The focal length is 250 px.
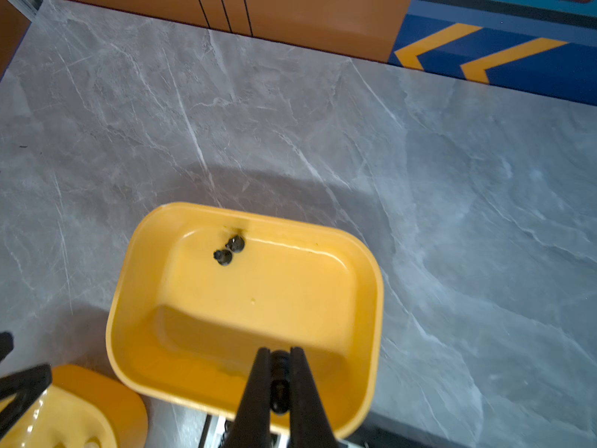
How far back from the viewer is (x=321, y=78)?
33.8 cm

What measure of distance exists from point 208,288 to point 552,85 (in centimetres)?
47.2

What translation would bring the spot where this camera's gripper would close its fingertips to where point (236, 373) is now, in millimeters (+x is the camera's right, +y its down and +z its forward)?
(-59, 101, 173)

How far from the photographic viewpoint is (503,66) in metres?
0.319

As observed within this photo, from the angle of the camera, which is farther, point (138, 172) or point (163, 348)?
point (138, 172)

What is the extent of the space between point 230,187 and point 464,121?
29.9 cm

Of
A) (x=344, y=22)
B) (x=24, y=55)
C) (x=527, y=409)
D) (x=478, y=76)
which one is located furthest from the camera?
(x=24, y=55)

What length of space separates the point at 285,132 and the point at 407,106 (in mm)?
157

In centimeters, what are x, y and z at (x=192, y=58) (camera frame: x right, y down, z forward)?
(-15.5, -22.5, 35.0)

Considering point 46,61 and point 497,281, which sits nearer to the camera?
point 497,281

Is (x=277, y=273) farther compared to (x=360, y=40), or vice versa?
(x=360, y=40)

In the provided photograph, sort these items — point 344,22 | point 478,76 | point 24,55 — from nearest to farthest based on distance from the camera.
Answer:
point 344,22 < point 478,76 < point 24,55

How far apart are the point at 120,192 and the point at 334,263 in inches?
11.43

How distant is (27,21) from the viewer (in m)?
0.392

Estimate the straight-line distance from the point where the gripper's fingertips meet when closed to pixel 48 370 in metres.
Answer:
0.161

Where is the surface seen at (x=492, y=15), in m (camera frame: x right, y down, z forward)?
(0.200, -0.202, 0.272)

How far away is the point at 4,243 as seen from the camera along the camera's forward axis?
0.310 meters

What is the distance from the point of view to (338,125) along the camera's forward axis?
32.5cm

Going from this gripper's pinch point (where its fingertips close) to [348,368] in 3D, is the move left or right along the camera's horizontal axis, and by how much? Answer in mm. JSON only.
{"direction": "right", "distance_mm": 57}

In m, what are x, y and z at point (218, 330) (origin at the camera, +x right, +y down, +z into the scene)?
(-0.092, 0.112, 0.282)

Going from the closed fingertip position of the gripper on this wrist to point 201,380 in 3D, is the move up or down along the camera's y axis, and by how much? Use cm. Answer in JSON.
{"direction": "down", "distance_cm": 9.6}

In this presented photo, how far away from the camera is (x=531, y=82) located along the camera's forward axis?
0.329 m

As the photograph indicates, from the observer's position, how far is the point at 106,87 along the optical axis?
34.7 centimetres

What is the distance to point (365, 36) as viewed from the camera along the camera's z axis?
32.8 cm

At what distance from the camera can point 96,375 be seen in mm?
268

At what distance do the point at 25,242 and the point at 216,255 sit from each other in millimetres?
278

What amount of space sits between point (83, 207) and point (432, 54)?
491mm
